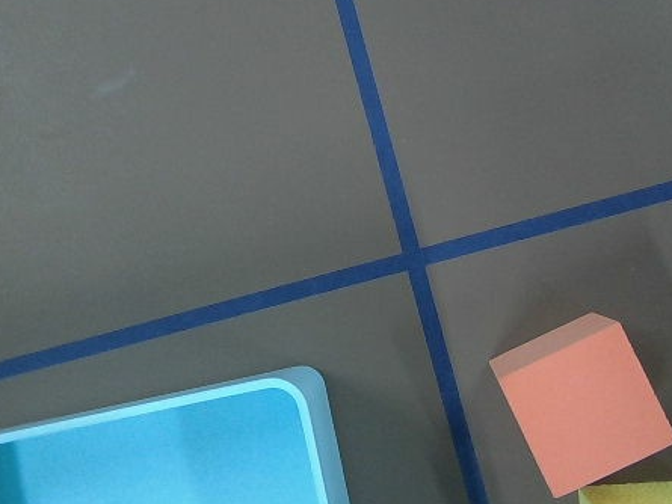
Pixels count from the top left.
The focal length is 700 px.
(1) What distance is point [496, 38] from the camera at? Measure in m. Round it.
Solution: Depth: 0.39 m.
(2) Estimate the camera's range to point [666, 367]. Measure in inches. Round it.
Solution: Somewhere near 15 in.
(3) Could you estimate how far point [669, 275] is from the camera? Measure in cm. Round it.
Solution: Its depth is about 38 cm.
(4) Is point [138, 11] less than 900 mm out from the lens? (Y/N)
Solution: Y
